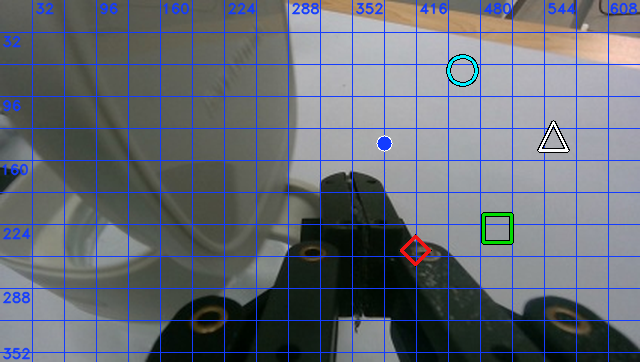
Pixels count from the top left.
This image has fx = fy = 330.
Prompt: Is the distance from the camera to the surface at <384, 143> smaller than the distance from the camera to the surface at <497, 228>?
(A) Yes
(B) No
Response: B

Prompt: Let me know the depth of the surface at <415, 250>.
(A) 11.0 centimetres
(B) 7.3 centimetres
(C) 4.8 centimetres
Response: B

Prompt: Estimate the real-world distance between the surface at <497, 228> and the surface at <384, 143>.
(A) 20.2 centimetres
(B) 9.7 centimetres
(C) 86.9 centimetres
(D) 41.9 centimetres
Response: B

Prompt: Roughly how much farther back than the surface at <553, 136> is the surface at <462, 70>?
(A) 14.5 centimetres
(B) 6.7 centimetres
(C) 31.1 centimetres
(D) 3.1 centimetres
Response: B

